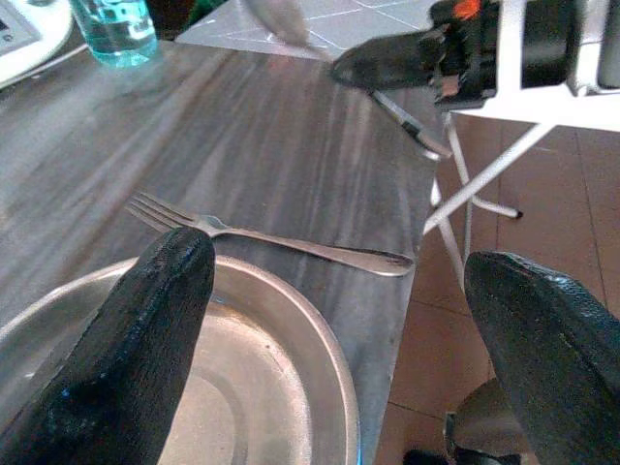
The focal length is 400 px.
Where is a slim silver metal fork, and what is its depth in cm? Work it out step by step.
Pixel: (156, 212)
Opposite edges: (126, 205), (406, 273)
Span in the image = √((406 − 126)² + (273 − 205)²) = 288 px
Actual span ≈ 18.5 cm
Distance = focal length × actual span / span in the image = 400 × 18.5 / 288 = 25.7 cm
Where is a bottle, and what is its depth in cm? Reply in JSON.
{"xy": [117, 28], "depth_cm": 38.1}
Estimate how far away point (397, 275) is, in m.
0.221
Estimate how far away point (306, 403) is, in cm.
16.8
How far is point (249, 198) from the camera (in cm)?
26.5
